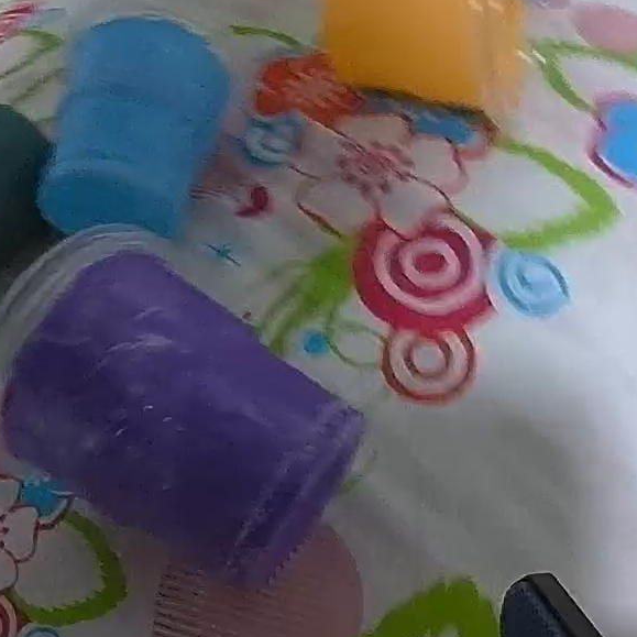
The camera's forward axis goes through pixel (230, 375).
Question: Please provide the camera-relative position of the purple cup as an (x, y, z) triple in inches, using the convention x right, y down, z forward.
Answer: (-0.9, -0.1, 5.7)

